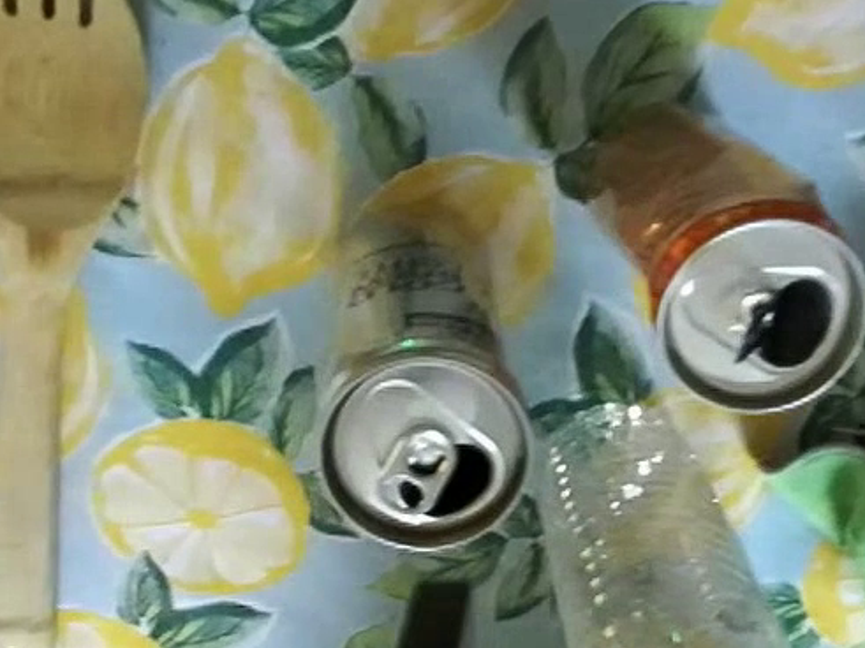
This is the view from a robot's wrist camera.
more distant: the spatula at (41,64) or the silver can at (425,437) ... The spatula
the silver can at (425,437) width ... 2 in
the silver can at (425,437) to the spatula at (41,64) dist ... 8 in
